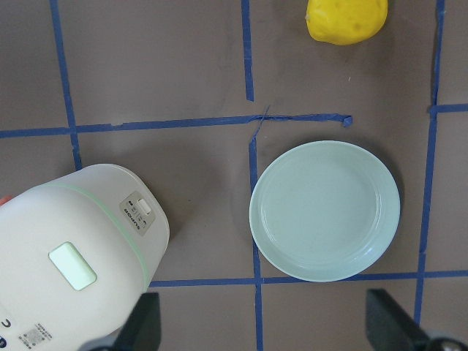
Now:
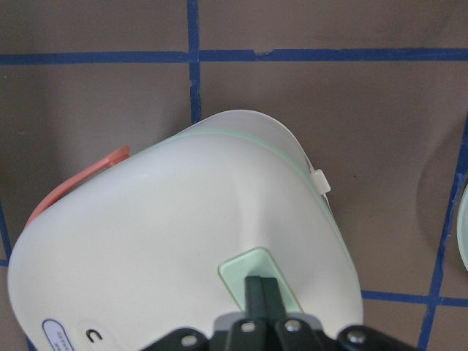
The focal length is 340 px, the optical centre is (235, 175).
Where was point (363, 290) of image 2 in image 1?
[211, 279]
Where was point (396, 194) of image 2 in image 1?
[218, 210]
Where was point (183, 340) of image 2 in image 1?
on the gripper
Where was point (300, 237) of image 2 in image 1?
[91, 234]
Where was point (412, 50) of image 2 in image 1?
[207, 119]
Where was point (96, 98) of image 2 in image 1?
[8, 160]
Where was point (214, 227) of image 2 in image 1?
[44, 233]
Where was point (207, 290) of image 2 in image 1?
[45, 267]
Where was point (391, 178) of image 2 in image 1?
[212, 199]
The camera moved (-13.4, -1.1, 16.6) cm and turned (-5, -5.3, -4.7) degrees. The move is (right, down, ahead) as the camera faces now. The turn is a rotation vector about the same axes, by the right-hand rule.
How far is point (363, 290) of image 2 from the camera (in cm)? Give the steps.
Match in image 1: (211, 279)
Lens distortion: small
With the camera's turn undone = (211, 279) rotated by (5, 5.3, 4.7) degrees = (236, 246)
Parallax in x = 236 - 363 = -127 px
Pixels from centre = 236 - 235 = 1 px
Depth = (focal length × move right - pixels from centre × move ahead) / parallax = (340 × (-13.4) - 1 × 16.6) / (-127) = (-4556 - 16.6) / (-127) = -4572.6 / (-127) = 36.0 cm
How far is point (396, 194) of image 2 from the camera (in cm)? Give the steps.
Match in image 1: (218, 210)
Lens distortion: small
With the camera's turn undone = (218, 210) rotated by (5, 5.3, 4.7) degrees = (248, 180)
Parallax in x = 248 - 396 = -148 px
Pixels from centre = 248 - 235 = 13 px
Depth = (focal length × move right - pixels from centre × move ahead) / parallax = (340 × (-13.4) - 13 × 16.6) / (-148) = (-4556 - 215.8) / (-148) = -4771.8 / (-148) = 32.2 cm
